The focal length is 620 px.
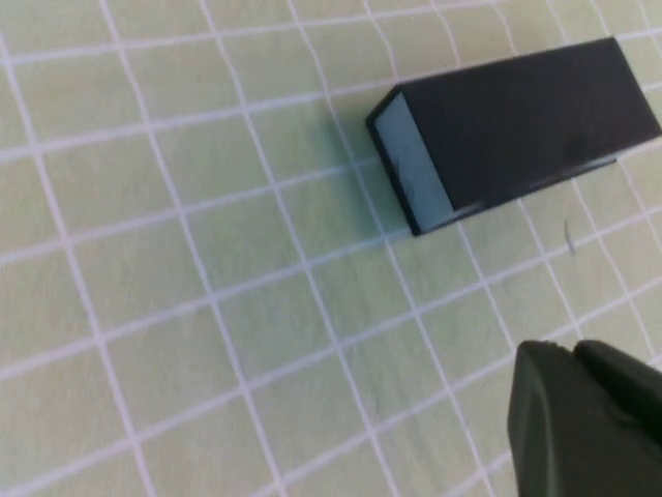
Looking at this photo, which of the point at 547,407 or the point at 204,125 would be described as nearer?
the point at 547,407

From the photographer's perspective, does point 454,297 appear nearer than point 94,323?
No

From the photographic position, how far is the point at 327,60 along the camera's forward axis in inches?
13.47

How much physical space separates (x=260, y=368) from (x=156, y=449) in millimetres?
55

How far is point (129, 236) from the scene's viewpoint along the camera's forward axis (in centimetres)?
28.5

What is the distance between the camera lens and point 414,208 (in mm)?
326

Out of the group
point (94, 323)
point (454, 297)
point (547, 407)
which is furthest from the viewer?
point (454, 297)

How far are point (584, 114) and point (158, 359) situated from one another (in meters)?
0.264

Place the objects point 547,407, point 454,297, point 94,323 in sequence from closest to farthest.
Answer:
point 547,407
point 94,323
point 454,297

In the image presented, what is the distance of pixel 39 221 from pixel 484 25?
282mm

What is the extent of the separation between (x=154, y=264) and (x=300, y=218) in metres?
0.076

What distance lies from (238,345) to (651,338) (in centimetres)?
25.1

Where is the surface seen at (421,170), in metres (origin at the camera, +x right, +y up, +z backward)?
(0.047, 0.043, -0.311)

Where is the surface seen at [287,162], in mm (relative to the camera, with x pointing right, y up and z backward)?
(-21, 50, -327)

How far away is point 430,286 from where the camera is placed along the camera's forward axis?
32.3 cm

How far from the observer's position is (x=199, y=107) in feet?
1.045

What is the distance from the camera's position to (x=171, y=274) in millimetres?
286

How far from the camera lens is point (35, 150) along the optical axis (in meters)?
0.282

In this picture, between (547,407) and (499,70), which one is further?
(499,70)

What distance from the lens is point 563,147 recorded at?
33.7cm

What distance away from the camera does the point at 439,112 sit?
1.027ft

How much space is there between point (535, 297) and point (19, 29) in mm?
298

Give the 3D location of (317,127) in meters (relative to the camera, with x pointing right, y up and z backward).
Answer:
(-0.006, 0.070, -0.339)
